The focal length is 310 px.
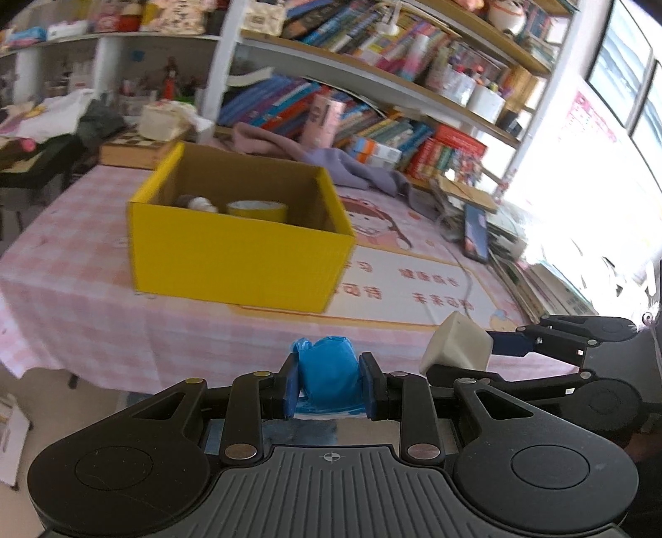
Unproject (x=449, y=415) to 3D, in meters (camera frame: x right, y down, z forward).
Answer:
(0.037, 0.046, 0.085)

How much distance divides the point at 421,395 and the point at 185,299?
1.021 ft

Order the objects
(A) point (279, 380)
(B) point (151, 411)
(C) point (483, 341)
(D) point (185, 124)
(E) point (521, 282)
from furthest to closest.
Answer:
(E) point (521, 282)
(D) point (185, 124)
(C) point (483, 341)
(A) point (279, 380)
(B) point (151, 411)

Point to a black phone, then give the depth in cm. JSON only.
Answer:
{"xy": [474, 239], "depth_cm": 71.6}

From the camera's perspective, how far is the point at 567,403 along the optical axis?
11.1 cm

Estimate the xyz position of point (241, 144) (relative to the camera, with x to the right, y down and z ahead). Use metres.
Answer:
(-0.205, -0.288, 0.659)

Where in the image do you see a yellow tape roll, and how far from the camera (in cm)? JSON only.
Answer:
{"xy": [257, 209], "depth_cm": 41.3}

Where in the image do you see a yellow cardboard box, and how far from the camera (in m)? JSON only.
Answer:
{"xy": [236, 264], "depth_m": 0.312}

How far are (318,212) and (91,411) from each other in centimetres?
96.4

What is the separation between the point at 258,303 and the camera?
1.160 ft

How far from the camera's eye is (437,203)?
862mm

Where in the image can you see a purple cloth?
[332, 168]

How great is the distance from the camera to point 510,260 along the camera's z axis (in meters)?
0.70

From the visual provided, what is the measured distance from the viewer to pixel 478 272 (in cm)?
65.7

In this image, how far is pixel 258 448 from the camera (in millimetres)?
60

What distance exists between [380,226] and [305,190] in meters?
0.23

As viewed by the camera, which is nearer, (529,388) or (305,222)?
(529,388)

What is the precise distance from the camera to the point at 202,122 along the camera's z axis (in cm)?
57.7

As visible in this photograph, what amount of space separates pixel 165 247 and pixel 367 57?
0.76 meters

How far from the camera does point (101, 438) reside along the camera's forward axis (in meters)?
0.05

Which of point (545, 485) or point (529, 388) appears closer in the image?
point (545, 485)

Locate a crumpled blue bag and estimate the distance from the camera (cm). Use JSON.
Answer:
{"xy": [330, 370], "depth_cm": 12.4}
